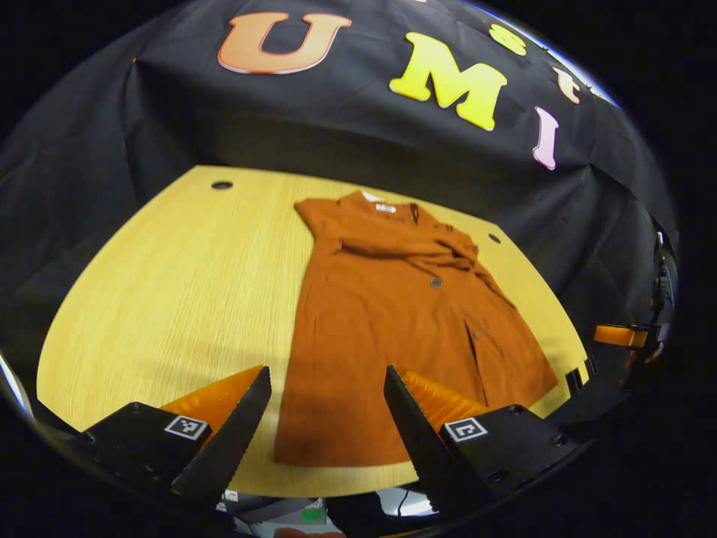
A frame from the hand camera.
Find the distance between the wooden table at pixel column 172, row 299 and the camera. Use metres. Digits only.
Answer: 0.21
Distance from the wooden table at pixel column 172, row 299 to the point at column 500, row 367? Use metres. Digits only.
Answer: 0.46
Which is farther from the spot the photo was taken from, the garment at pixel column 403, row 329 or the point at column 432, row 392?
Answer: garment at pixel column 403, row 329
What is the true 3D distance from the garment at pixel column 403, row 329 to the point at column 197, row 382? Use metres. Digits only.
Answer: 0.25
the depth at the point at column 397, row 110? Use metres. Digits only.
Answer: 0.48
